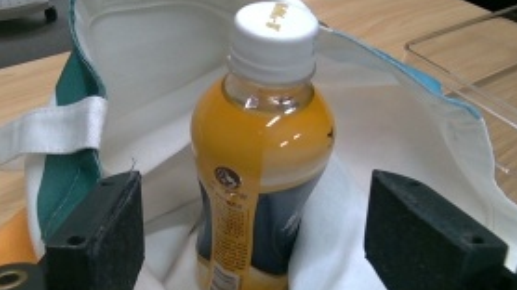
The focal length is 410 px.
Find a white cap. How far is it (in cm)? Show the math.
Location: (276, 26)
Edge pixels: (231, 39), (312, 46)
Size in pixels = sqrt((312 - 231)**2 + (46 - 39)**2) = 81 px
Actual size ~ 2.7 cm
Distance = focal length * actual size / size in pixels = 410 * 2.7 / 81 = 13.7 cm
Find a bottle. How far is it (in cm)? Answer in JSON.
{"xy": [261, 129], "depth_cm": 14.7}
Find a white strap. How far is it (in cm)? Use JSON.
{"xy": [56, 131], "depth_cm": 18.8}
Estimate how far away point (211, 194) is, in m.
0.17
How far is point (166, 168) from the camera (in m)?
0.24
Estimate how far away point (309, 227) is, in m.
0.21
